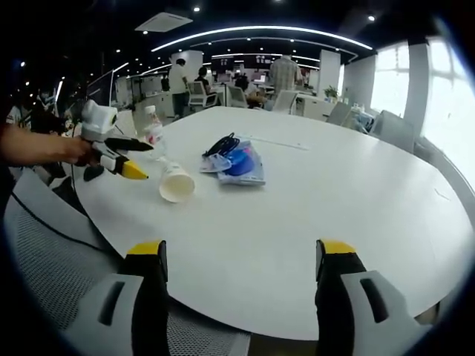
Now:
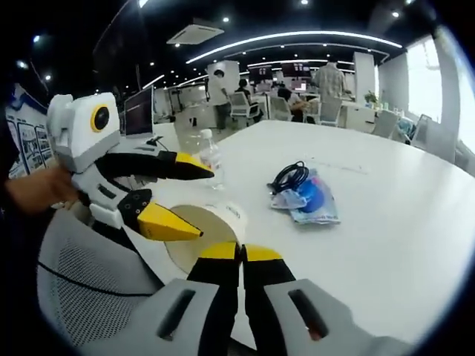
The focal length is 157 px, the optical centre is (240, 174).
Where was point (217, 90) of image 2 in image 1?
[177, 78]
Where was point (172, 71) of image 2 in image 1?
[137, 59]
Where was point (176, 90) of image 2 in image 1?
[138, 78]
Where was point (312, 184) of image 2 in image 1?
[242, 152]
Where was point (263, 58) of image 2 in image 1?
[228, 50]
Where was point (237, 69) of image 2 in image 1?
[201, 59]
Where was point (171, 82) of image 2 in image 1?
[135, 71]
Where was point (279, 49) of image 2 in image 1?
[245, 41]
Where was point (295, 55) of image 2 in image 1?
[261, 48]
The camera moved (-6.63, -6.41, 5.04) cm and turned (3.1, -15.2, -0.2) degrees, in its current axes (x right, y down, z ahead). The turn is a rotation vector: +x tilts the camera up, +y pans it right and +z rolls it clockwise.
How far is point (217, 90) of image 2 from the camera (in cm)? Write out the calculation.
In image 1: (177, 78)
Lens distortion: too large to triangulate
Estimated depth ≈ 321.4 cm
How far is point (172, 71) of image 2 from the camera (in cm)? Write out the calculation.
In image 1: (137, 59)
Lens distortion: too large to triangulate
Estimated depth ≈ 459.6 cm
